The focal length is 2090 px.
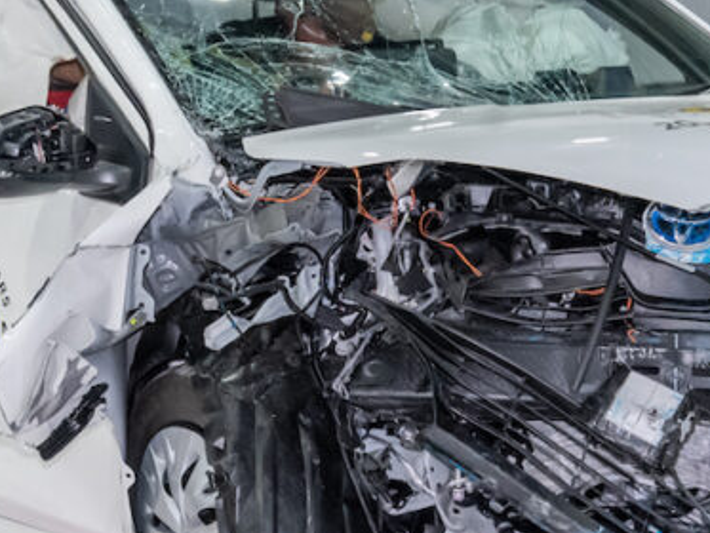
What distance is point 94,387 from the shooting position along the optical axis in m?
4.09

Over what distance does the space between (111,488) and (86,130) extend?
709mm

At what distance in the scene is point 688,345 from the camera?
3.60m

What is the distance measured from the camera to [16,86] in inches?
180

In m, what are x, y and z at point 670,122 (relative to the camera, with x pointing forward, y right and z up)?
(3.71, 0.56, 0.26)

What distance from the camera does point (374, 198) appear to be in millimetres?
3894

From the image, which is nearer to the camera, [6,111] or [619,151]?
[619,151]

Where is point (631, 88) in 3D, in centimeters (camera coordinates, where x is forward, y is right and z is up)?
(462, 61, 39)

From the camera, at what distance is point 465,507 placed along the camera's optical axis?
3.87 meters

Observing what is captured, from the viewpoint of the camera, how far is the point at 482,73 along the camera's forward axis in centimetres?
449

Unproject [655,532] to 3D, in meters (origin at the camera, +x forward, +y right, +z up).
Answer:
(3.65, 0.53, -0.46)

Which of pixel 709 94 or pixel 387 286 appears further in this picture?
pixel 709 94

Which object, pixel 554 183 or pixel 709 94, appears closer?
pixel 554 183

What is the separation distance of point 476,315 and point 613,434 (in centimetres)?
34

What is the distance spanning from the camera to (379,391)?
12.5ft

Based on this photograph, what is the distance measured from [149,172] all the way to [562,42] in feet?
3.77

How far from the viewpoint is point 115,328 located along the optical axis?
393cm

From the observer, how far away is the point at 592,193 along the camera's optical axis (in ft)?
12.4

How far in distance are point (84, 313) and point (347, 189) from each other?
21.5 inches

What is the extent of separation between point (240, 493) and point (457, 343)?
0.49m

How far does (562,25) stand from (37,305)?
1491 mm
